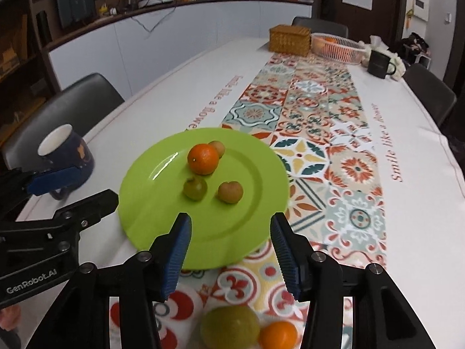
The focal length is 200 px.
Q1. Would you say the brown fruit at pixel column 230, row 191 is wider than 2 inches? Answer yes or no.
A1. No

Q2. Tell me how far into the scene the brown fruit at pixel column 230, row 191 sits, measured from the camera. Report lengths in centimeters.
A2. Depth: 23.1 centimeters.

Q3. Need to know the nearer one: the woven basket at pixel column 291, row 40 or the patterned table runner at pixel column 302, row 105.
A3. It looks like the patterned table runner is nearer.

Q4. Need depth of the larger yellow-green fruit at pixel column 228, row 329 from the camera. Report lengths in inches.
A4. It's about 4.5 inches away.

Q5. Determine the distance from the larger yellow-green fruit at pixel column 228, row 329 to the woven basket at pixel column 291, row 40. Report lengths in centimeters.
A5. They're about 82.9 centimeters apart.

